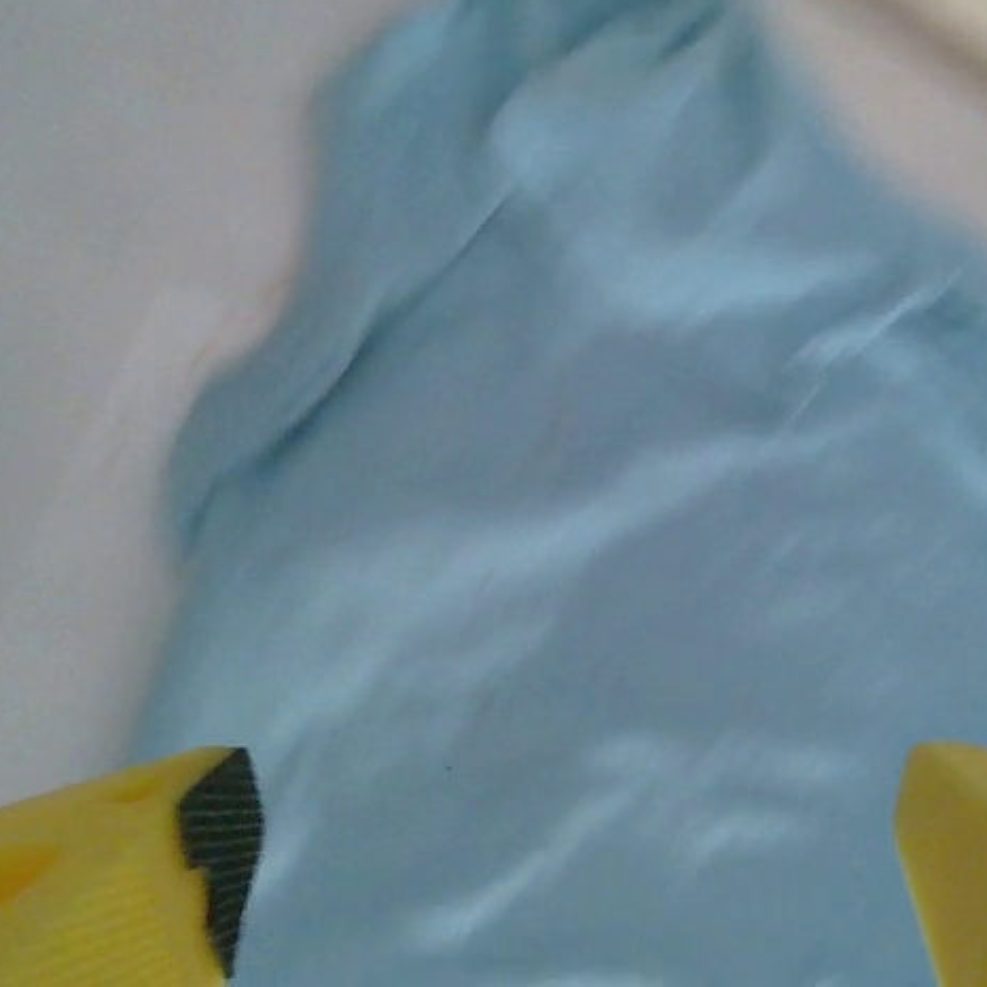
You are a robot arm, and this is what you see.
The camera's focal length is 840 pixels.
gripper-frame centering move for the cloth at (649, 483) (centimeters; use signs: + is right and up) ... (3, -7)
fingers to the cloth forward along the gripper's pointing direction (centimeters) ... 22
